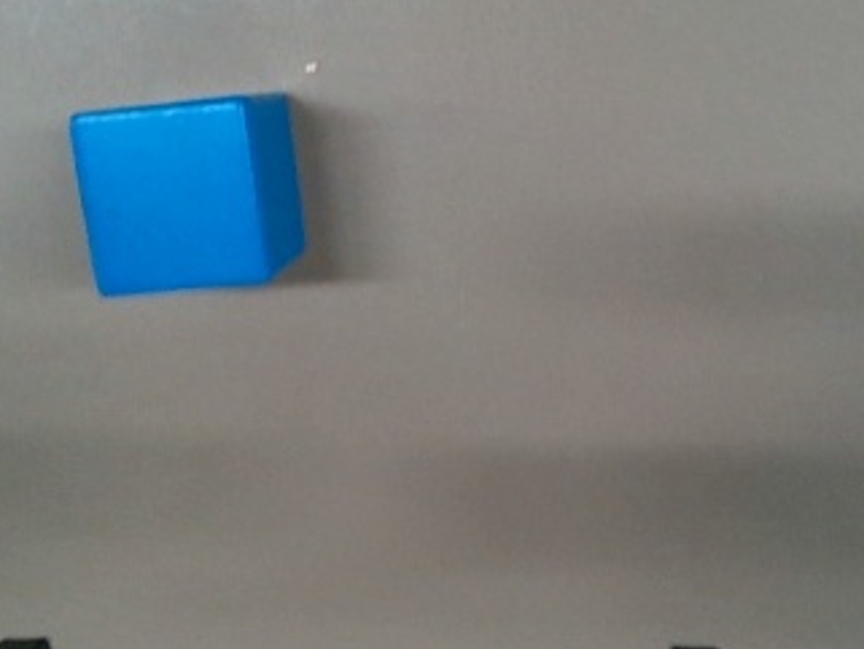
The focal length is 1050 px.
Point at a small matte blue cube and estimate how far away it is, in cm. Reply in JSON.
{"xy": [192, 192], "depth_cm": 27.4}
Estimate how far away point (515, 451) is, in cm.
33.4
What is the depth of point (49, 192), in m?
0.327
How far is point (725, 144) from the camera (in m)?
0.308
